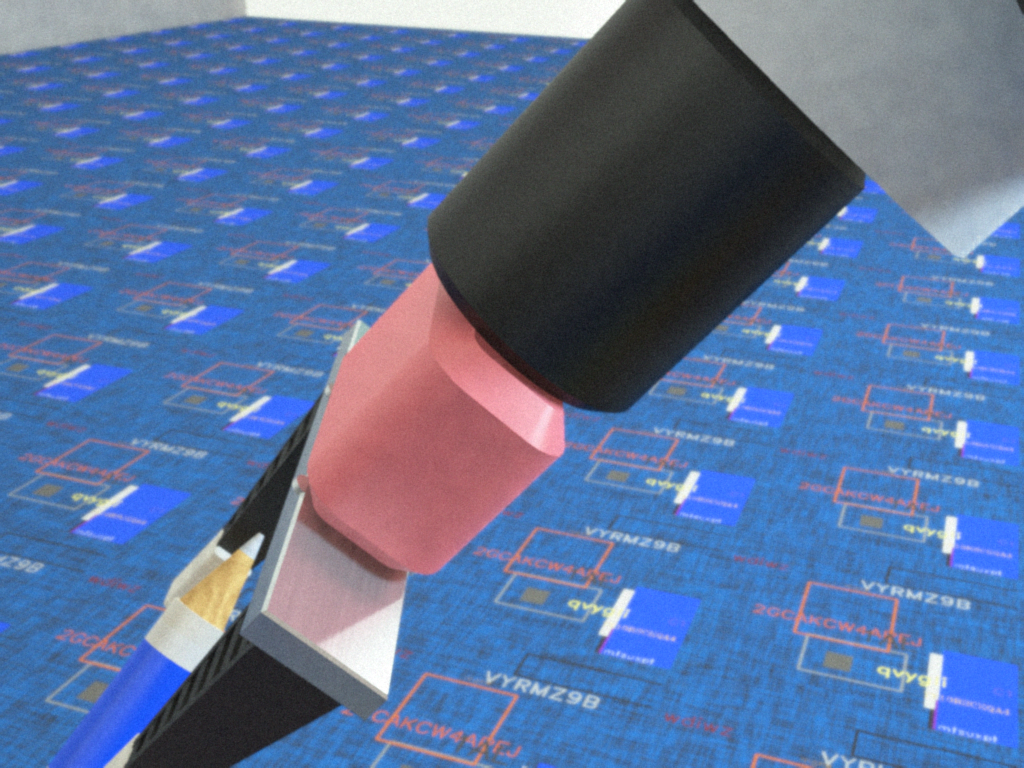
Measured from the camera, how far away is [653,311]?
0.185 m

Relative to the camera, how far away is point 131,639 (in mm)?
911

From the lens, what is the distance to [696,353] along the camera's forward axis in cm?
149.6

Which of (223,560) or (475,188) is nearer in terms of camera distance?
(475,188)

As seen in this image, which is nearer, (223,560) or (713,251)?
(713,251)

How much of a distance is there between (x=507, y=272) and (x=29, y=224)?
195.2 cm

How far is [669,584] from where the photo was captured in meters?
1.000

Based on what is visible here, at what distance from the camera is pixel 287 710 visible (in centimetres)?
18.6

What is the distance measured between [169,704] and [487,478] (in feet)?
0.218

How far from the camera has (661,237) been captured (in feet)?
0.585

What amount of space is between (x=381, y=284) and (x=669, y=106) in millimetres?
1564

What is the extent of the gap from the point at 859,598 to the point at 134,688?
0.825 meters

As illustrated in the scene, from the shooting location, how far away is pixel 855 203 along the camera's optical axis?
2.230 meters

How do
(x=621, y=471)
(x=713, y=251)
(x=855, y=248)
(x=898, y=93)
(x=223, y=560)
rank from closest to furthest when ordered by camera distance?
(x=898, y=93) → (x=713, y=251) → (x=223, y=560) → (x=621, y=471) → (x=855, y=248)

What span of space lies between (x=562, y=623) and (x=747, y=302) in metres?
0.841

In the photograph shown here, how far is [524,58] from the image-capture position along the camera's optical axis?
3.956m

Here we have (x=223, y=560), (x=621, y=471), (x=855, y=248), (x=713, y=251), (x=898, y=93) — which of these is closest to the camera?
(x=898, y=93)

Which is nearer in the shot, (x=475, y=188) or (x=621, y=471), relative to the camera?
(x=475, y=188)

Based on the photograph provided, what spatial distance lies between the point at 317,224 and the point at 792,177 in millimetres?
1882

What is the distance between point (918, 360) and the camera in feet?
4.891

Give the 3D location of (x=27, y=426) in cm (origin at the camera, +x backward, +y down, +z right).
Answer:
(-125.6, 4.2, -48.3)

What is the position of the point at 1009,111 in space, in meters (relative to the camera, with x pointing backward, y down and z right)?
(-0.155, -0.033, 0.061)

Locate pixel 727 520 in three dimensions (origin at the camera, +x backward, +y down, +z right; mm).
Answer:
(-1103, 119, 189)
